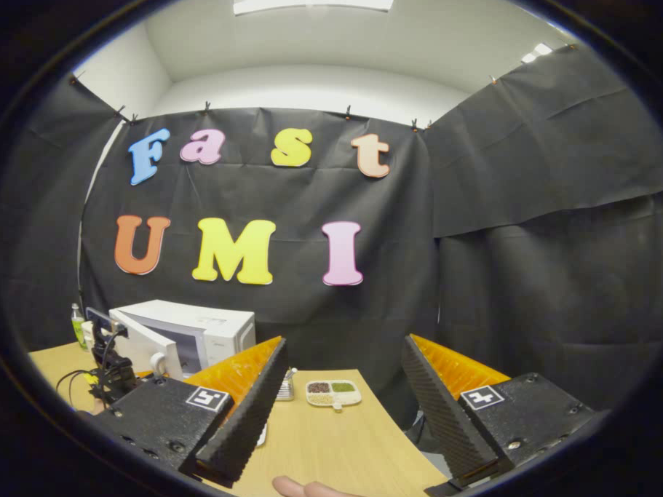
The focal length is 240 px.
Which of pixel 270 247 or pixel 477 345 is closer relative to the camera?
pixel 477 345

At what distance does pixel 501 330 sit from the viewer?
62.9 cm

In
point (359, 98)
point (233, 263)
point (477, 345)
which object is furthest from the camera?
point (359, 98)

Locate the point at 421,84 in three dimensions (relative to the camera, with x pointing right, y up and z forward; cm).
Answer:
(92.7, 195.6, 173.6)

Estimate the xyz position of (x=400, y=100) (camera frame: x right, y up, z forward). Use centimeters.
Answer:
(61.1, 150.5, 163.2)

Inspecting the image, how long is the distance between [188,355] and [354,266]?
2.636 feet

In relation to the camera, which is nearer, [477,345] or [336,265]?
[477,345]

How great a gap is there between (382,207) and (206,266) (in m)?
0.875

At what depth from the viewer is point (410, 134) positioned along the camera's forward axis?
1.203 m

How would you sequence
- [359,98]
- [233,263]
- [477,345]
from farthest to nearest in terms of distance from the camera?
[359,98], [233,263], [477,345]

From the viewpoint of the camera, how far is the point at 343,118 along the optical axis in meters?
1.185

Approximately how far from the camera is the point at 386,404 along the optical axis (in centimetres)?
95.8

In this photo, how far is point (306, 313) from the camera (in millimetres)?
980

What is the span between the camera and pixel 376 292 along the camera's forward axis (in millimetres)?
1051

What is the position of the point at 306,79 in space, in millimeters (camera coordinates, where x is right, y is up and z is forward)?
(-233, 1719, 1566)

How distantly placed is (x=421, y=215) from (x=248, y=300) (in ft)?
3.070

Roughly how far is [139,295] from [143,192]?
60.6 centimetres

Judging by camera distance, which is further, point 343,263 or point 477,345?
point 343,263

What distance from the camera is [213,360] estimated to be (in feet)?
1.731

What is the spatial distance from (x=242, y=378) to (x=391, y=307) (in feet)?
3.375

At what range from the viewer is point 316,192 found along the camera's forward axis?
109.1 cm

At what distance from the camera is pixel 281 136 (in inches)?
43.29

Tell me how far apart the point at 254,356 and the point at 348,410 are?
2.042 ft
